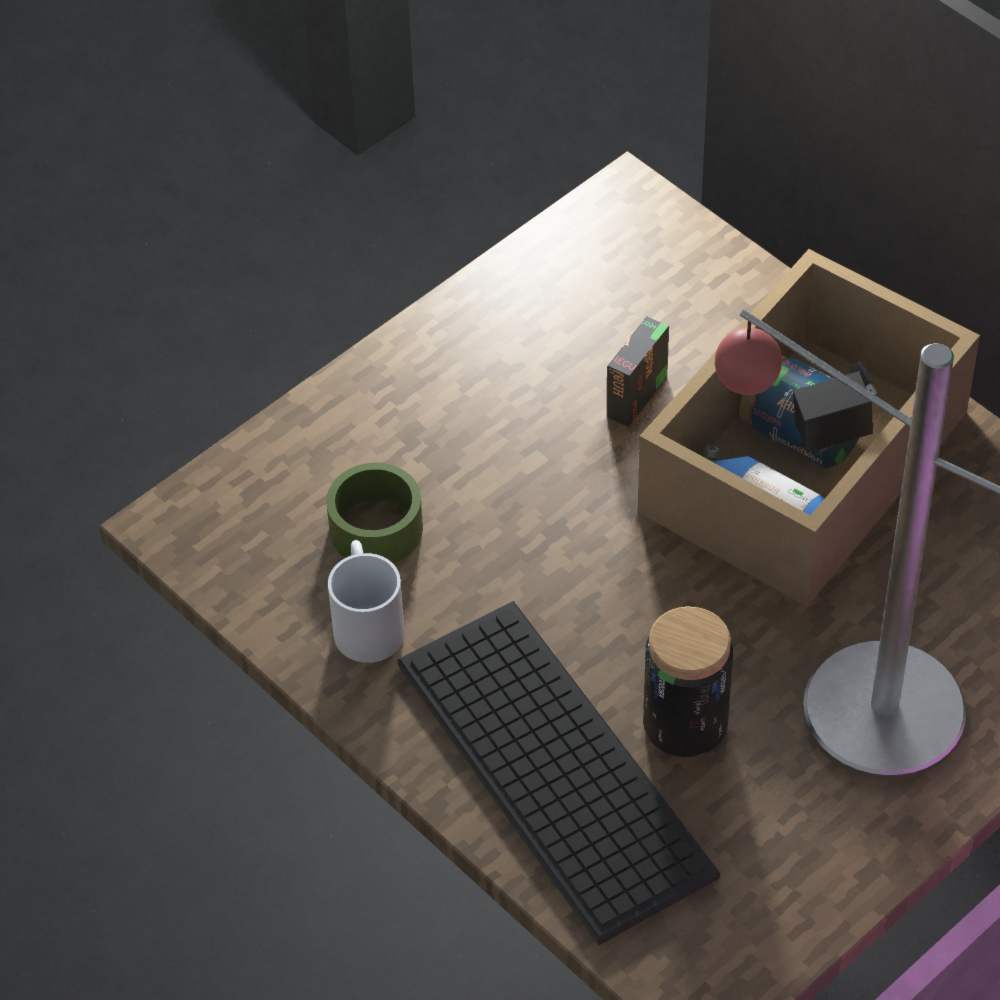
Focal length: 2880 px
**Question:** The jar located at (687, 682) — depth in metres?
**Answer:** 2.59 metres from the camera.

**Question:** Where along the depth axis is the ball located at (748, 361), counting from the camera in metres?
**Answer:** About 2.44 metres.

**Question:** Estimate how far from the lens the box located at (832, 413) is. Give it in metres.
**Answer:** I'd estimate 2.77 metres.

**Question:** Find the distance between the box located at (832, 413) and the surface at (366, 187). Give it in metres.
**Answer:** Just about 1.63 metres.

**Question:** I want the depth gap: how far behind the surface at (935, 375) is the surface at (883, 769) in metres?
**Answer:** The gap is 0.35 metres.

